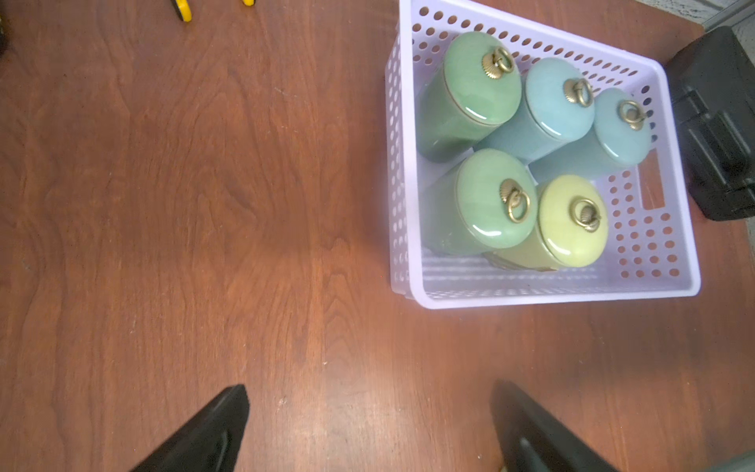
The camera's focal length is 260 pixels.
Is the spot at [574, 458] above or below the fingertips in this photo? Below.
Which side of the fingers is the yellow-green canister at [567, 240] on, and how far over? Right 168 millimetres.
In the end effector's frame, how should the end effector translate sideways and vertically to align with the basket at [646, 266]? Right 331 millimetres, down 81 millimetres.
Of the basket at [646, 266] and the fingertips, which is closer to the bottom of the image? The fingertips.
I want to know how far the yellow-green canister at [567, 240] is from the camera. 227 millimetres.
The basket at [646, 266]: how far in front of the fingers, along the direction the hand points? 208 millimetres.
